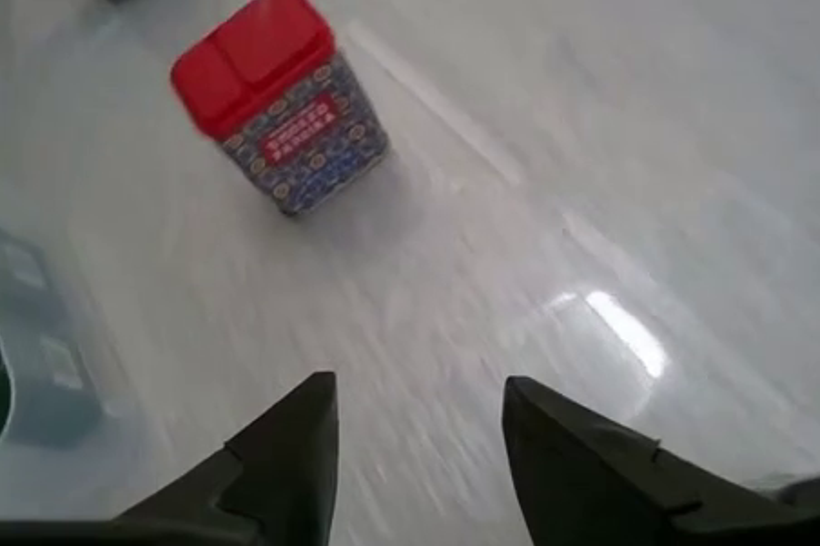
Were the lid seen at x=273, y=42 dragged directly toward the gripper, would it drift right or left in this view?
Right
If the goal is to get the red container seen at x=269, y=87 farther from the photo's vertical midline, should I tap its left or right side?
Right
